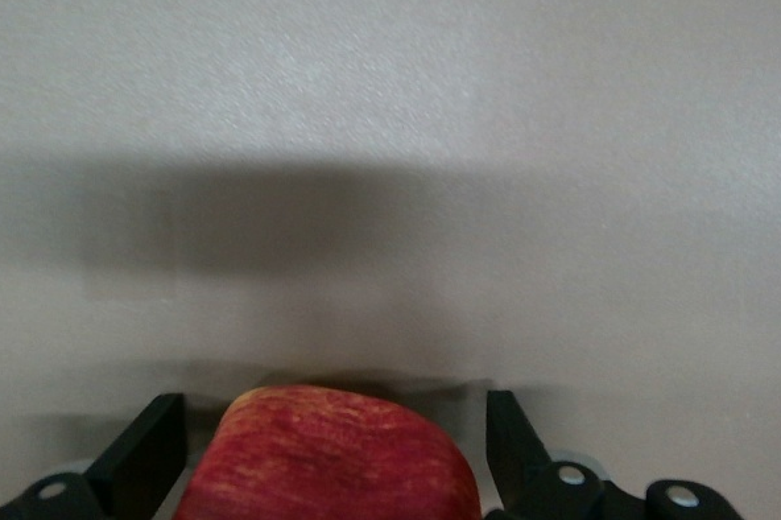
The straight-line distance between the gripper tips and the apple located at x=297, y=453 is 5 centimetres.
